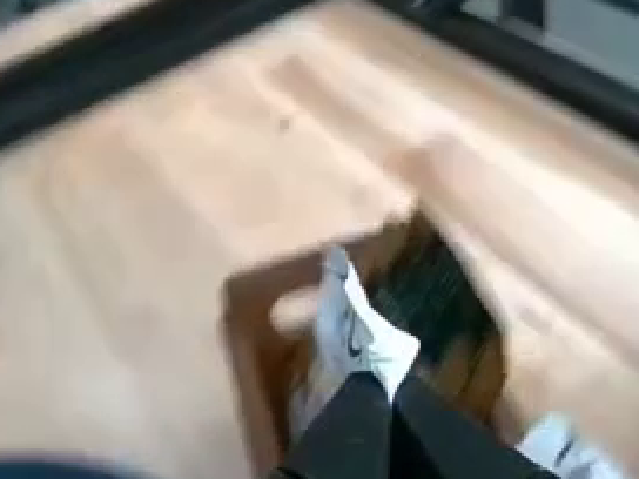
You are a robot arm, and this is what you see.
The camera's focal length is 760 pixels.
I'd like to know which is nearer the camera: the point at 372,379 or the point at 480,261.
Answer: the point at 372,379
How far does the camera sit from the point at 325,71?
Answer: 47.3cm
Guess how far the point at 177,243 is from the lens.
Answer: 38.0cm
